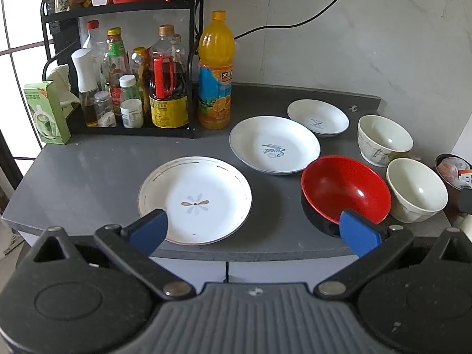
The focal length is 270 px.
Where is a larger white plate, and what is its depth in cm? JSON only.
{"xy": [205, 196], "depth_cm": 49.5}
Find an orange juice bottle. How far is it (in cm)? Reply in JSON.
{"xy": [217, 48], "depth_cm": 54.1}
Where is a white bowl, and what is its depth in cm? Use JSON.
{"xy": [418, 191], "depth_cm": 52.0}
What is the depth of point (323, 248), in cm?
43.6
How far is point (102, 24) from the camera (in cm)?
60.7
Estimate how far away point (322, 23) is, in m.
0.69
